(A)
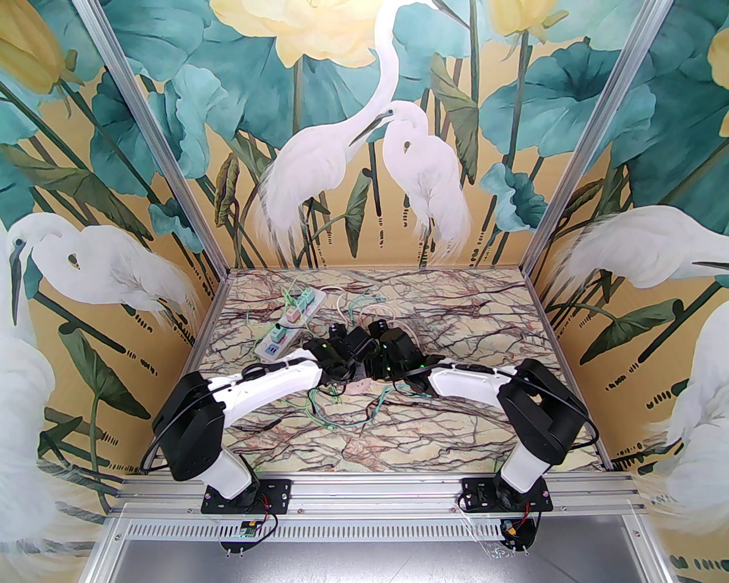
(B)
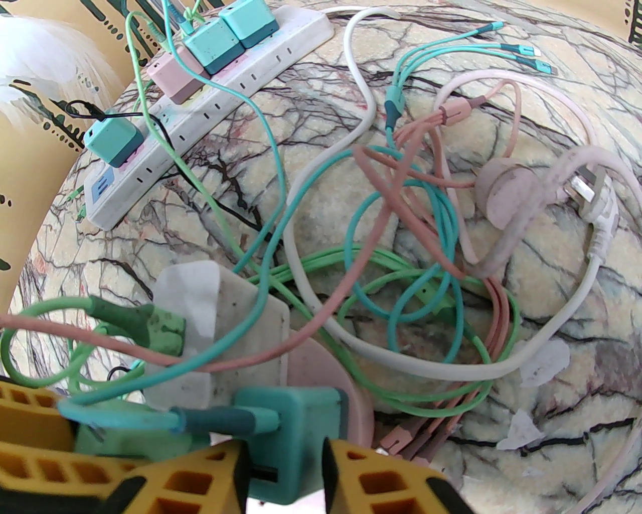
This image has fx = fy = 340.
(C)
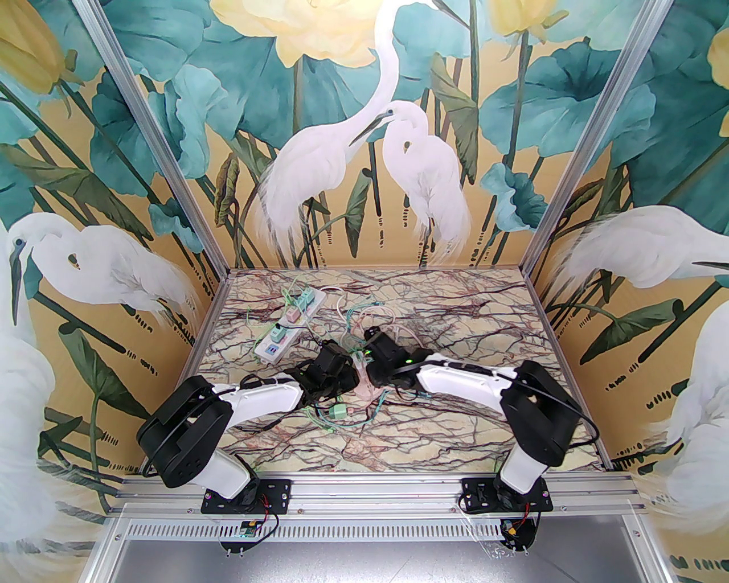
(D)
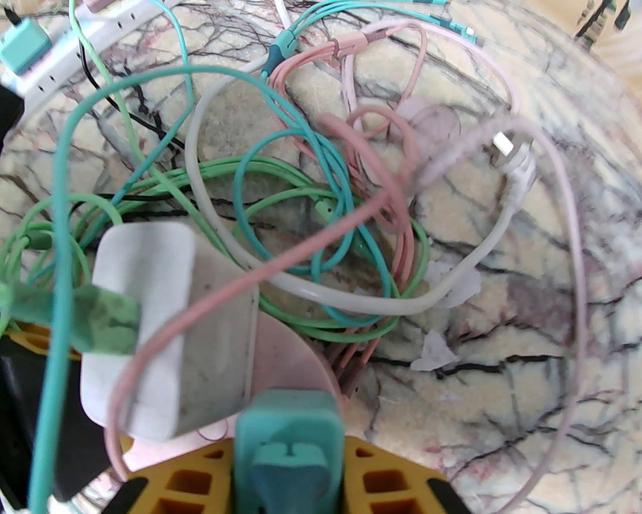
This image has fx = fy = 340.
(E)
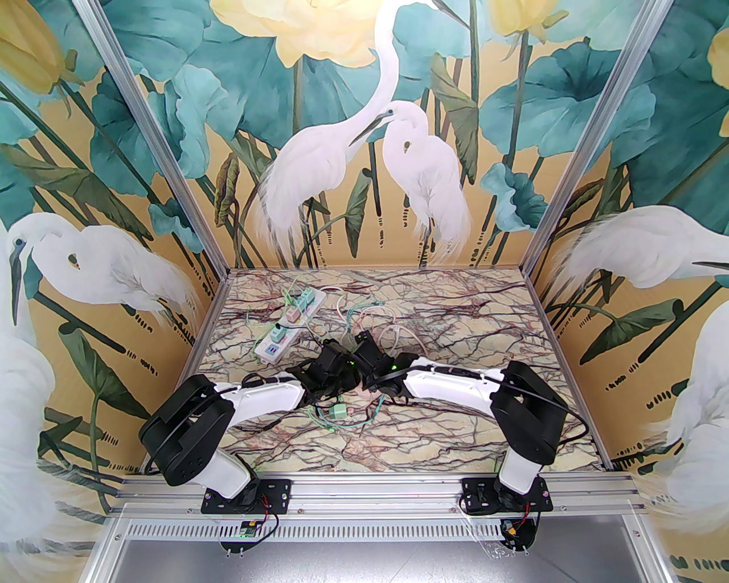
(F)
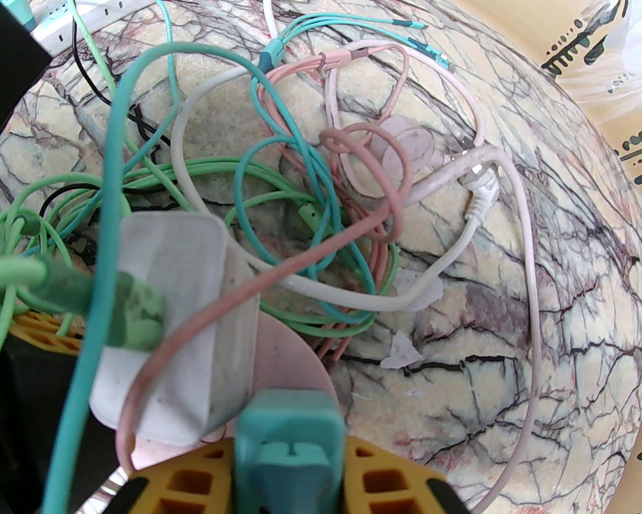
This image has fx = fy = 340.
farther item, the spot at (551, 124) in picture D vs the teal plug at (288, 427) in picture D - the spot at (551, 124) in picture D
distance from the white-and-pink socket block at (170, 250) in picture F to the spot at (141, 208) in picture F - 104 mm
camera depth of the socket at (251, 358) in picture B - 101 mm
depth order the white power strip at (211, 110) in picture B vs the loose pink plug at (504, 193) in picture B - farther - the white power strip
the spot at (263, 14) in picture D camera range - 201 mm
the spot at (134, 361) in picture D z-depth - 70 mm
